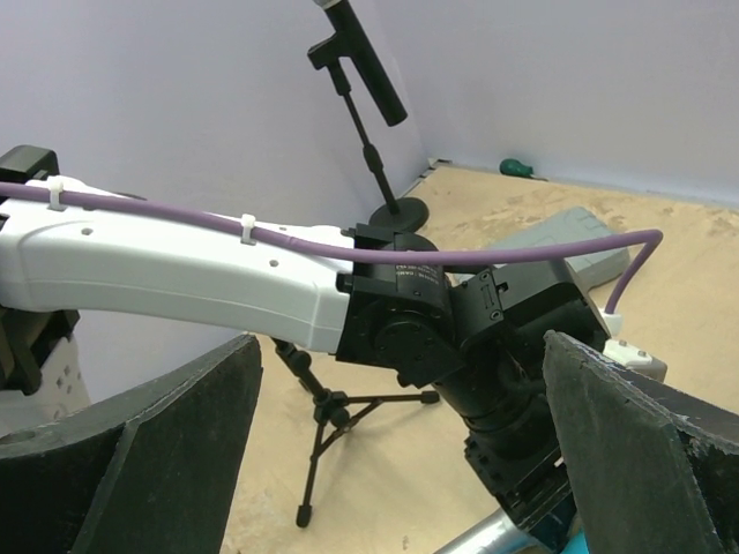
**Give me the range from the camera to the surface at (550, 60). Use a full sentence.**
The photo places the surface at (550, 60) at a depth of 0.703 m.

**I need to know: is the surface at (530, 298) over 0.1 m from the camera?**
yep

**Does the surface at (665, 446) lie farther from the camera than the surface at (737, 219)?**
nope

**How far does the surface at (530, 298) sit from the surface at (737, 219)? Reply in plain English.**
Straight-line distance, the surface at (737, 219) to the surface at (530, 298): 0.485 m.

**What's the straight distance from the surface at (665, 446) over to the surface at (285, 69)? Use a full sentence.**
The distance from the surface at (665, 446) to the surface at (285, 69) is 0.832 m.

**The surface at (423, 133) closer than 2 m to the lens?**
yep

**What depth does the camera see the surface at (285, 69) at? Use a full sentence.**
The camera's distance to the surface at (285, 69) comes out to 0.808 m.

